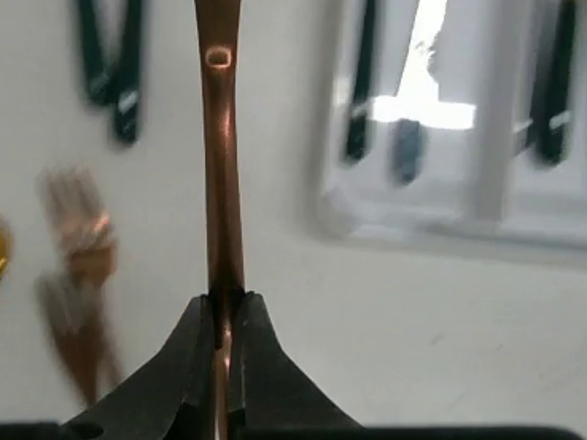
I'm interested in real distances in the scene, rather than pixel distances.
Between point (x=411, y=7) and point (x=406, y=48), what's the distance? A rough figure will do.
2cm
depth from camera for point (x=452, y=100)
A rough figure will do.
31cm
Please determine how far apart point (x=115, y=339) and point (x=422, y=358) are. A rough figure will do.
16cm
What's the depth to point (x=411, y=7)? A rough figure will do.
30cm
